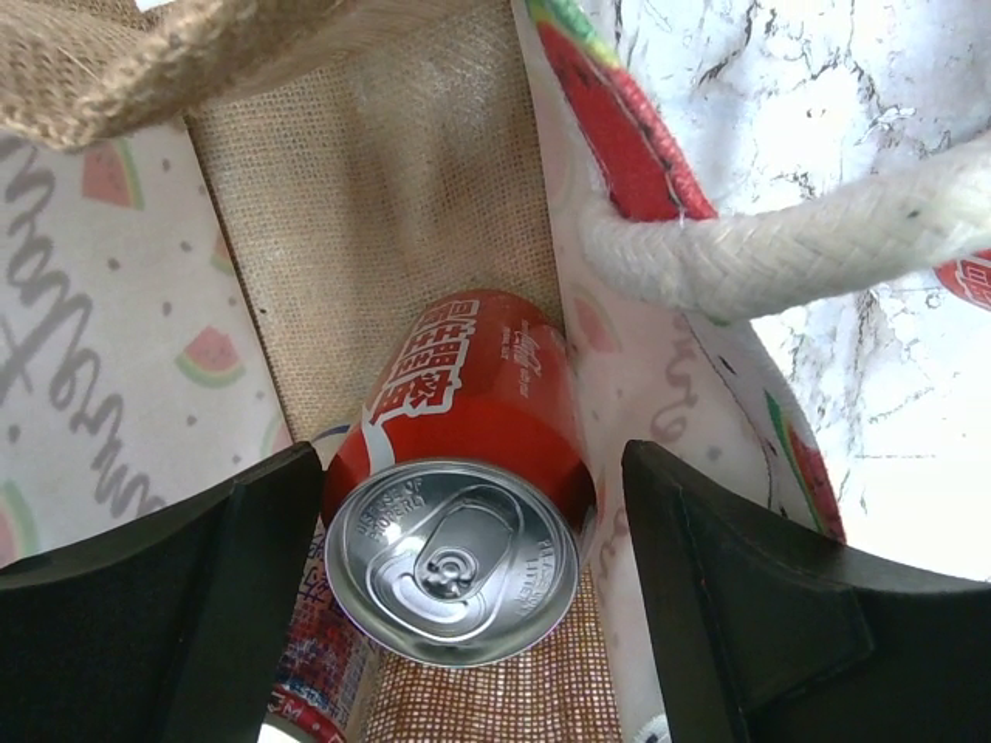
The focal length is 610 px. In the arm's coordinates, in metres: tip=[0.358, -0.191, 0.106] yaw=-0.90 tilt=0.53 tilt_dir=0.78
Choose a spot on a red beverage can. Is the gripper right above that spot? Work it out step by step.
Red beverage can: pixel (466, 466)
Going straight down, the gripper lands at: (471, 455)
Offset right in the picture ≈ 0.003 m
Offset up in the picture ≈ 0.012 m
Picture right, in the arm's axes = (cos(yaw), sin(yaw)) = (cos(-0.90), sin(-0.90)) = (0.622, -0.783)
Picture up, in the arm's axes = (-sin(yaw), cos(yaw)) = (0.783, 0.622)
Move = offset right × picture right + offset up × picture up = 0.003 × (0.622, -0.783) + 0.012 × (0.783, 0.622) = (0.011, 0.005) m
New position = tip + move = (0.358, -0.191) + (0.011, 0.005) = (0.369, -0.186) m
Distance to move = √(0.011² + 0.005²) = 0.012 m
Lined up (within 0.02 m)? 0.012 < 0.02, so yes
